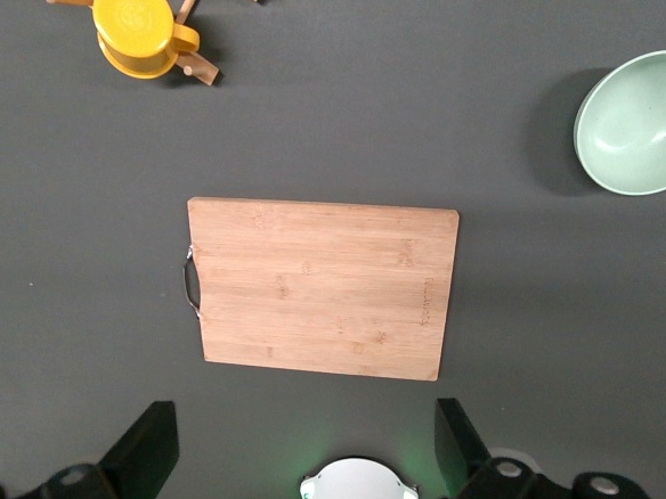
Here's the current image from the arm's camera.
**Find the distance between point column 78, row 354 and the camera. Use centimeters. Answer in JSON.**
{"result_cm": 66.8}

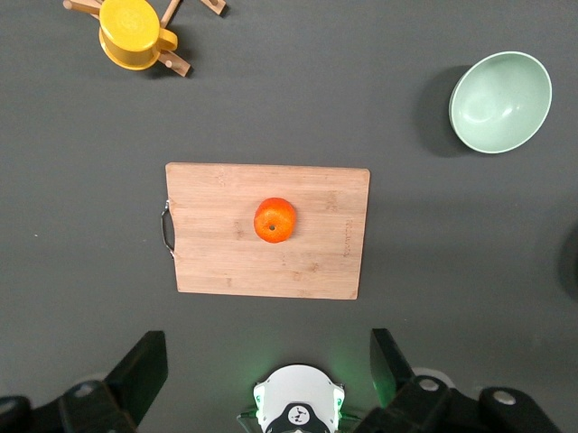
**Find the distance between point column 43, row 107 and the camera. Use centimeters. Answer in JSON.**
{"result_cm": 55.4}

